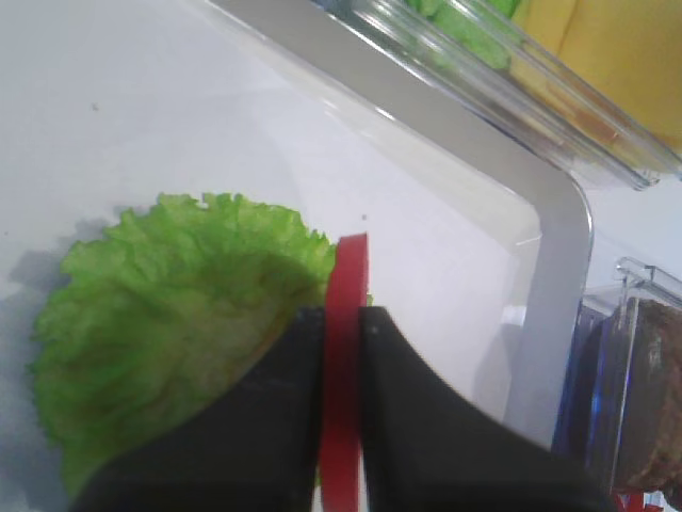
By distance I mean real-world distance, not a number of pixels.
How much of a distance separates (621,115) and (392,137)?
9.5 cm

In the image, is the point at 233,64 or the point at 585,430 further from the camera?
the point at 585,430

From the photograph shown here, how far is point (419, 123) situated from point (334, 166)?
0.167ft

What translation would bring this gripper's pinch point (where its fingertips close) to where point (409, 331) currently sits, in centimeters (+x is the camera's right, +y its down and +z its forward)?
(3.0, 1.6, 11.3)

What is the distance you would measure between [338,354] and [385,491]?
46mm

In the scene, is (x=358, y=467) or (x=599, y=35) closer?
(x=358, y=467)

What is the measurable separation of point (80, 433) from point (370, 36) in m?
0.173

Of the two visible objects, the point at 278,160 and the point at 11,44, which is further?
the point at 278,160

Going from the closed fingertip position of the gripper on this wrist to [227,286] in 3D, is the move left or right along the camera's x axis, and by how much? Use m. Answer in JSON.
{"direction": "left", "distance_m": 0.039}

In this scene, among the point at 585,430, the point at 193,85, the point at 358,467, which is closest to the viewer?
the point at 358,467

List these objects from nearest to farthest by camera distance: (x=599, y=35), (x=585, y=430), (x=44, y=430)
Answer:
(x=44, y=430), (x=585, y=430), (x=599, y=35)

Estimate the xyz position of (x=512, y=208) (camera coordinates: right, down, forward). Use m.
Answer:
(0.089, -0.017, 0.276)

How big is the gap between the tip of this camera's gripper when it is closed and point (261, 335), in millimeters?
64

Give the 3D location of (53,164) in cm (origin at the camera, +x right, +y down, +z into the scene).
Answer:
(-9.5, -2.4, 17.1)

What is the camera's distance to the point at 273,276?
0.184 m

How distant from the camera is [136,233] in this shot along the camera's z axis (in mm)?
160

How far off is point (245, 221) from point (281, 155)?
0.046m

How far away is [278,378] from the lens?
0.085 metres

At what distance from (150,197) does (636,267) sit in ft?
0.737

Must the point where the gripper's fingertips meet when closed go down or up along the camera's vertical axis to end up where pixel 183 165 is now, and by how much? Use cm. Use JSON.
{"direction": "up", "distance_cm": 5.2}

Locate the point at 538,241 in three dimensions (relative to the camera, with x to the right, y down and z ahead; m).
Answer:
(0.106, 0.001, 0.284)

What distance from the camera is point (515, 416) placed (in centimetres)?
25.9

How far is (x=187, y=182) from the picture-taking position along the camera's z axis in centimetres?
19.2

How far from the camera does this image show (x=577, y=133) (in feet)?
0.780

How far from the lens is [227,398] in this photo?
78 mm

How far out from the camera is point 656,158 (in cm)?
23.4

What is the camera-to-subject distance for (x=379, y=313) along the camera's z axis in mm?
114
